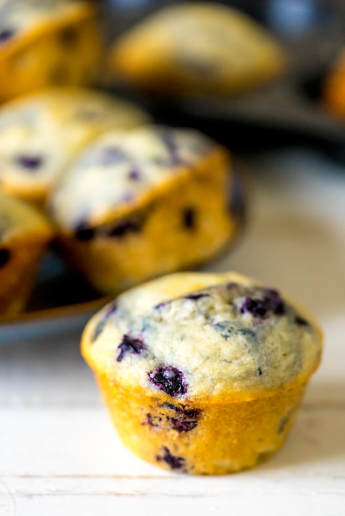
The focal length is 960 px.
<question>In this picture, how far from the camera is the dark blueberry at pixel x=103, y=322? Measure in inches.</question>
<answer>roughly 12.2 in</answer>
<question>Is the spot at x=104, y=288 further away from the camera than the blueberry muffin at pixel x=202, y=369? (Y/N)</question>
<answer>Y</answer>
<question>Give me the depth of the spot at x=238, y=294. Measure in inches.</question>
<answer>roughly 12.0 in</answer>
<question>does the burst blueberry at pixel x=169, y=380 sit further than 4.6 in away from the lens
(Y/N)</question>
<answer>Y</answer>
